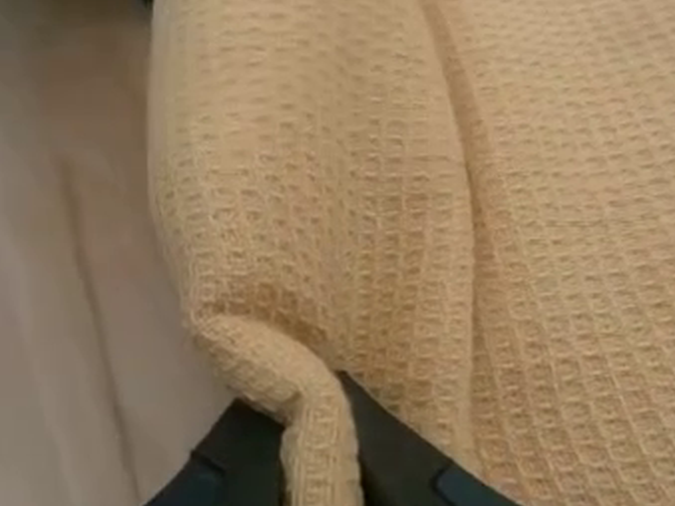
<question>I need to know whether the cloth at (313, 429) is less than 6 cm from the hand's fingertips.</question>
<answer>yes</answer>
